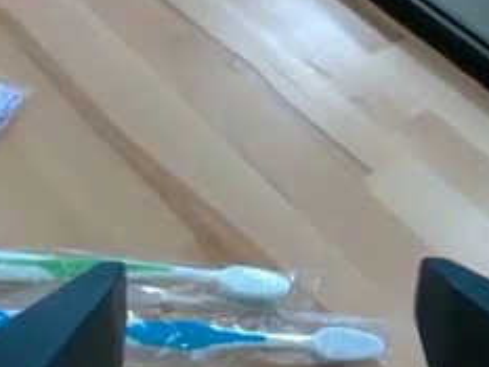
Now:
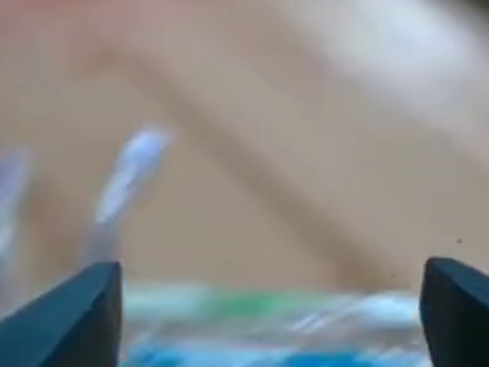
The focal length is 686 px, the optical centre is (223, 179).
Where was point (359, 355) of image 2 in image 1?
[213, 325]
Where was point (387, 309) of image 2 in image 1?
[245, 281]
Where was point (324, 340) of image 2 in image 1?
[178, 309]
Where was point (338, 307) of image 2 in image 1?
[195, 277]
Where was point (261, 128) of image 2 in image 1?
[130, 94]
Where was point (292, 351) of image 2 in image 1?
[145, 318]
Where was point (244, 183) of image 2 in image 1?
[106, 146]
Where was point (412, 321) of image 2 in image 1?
[271, 296]
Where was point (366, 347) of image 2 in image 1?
[220, 317]
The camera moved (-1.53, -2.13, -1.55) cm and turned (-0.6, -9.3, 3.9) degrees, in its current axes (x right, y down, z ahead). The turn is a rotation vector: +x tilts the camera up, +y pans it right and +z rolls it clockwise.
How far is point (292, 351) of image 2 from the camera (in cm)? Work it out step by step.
Match in image 1: (145, 318)
Lens distortion: small
Corrected for the turn = (145, 318) rotated by (0.6, 9.3, -3.9) degrees = (266, 311)
Shift in y = 311 − 351 = -40 px
Pixels from centre = 311 − 179 = 132 px
Depth = (focal length × move down − pixels from centre × move ahead) / shift = (686 × (-2.13) − 132 × (-1.55)) / (-40) = (-1461.18 − (-204.6)) / (-40) = -1256.58 / (-40) = 31.4 cm
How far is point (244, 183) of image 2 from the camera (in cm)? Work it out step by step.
Match in image 1: (106, 146)
Lens distortion: small
Corrected for the turn = (106, 146) rotated by (0.6, 9.3, -3.9) degrees = (216, 143)
Shift in y = 143 − 183 = -40 px
Pixels from centre = 143 − 179 = -36 px
Depth = (focal length × move down − pixels from centre × move ahead) / shift = (686 × (-2.13) − (-36) × (-1.55)) / (-40) = (-1461.18 − 55.8) / (-40) = -1516.98 / (-40) = 37.9 cm
